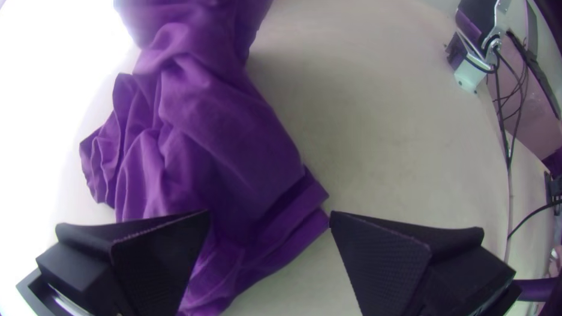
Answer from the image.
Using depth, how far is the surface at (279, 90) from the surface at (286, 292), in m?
Approx. 0.21 metres
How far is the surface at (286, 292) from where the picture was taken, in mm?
Approx. 156 millimetres
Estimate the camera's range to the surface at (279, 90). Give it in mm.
Approx. 227 millimetres
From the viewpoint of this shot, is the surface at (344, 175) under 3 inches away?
No
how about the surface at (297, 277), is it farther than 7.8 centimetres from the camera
Yes
